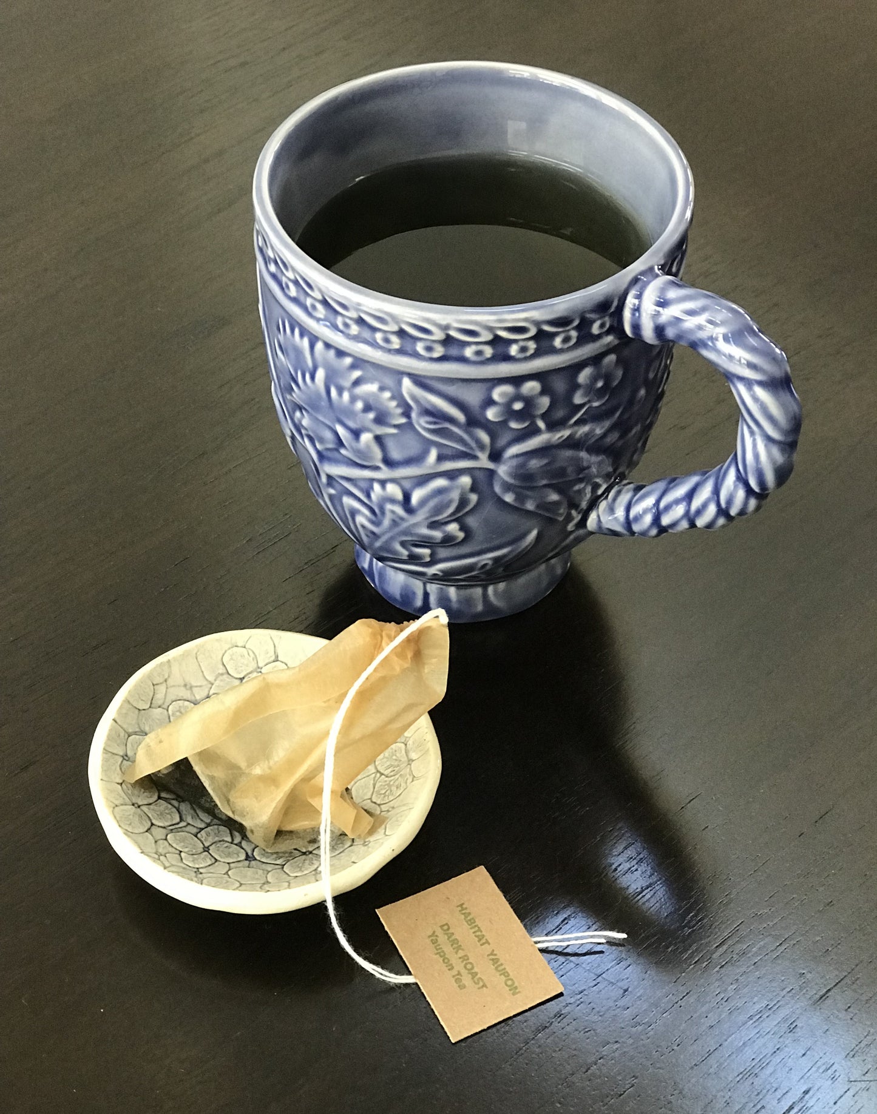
To grasp the white ceramic dish, the gripper must open about 7 cm.
Between the blue ceramic mug and the mug foot, the one more in the foreground is the blue ceramic mug.
Measured end to end, the used tea bag at (x=297, y=725) is approximately 7 cm.
A gripper closing on the blue ceramic mug needs an opening of about 9 cm.
